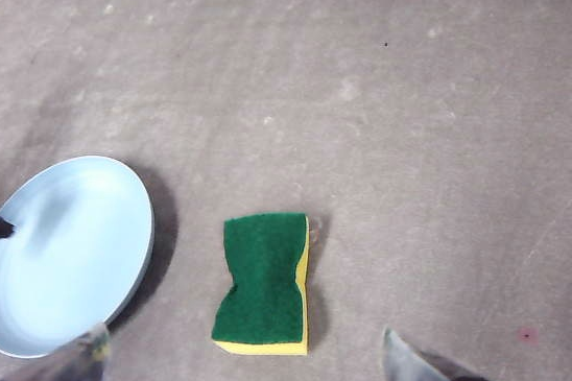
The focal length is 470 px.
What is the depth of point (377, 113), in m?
0.401
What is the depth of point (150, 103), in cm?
50.9
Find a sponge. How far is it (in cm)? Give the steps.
Location: (262, 314)
Edge pixels: (259, 354), (261, 214)
Apparent span = √((261 - 259)² + (354 - 214)²) = 140 px
True span ≈ 10.4 cm
Distance from the camera = focal length × true span / apparent span = 470 × 10.4 / 140 = 34.9 cm
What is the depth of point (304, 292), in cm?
34.5
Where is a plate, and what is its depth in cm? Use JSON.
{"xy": [69, 269], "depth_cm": 44.3}
